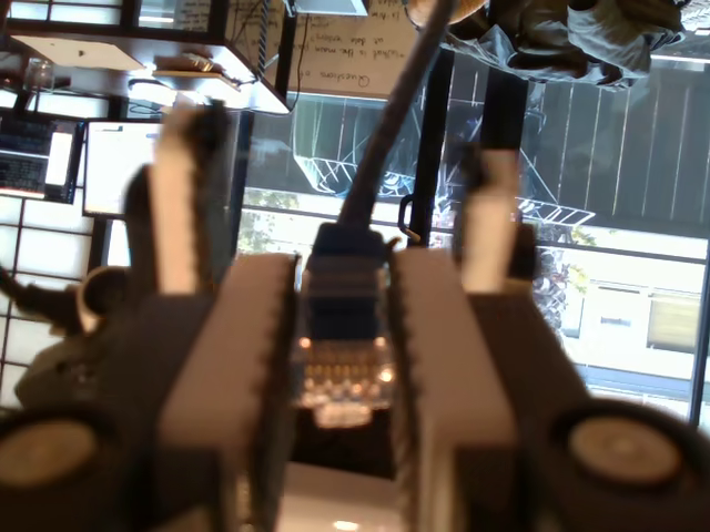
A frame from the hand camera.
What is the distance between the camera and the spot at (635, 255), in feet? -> 11.3 ft
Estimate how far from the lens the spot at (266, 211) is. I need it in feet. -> 11.1 ft
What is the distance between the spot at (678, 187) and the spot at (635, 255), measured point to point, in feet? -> 1.3 ft
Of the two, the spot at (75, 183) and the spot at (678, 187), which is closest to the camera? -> the spot at (75, 183)
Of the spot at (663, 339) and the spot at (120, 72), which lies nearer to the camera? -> the spot at (120, 72)
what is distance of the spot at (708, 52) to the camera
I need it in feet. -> 10.3 ft
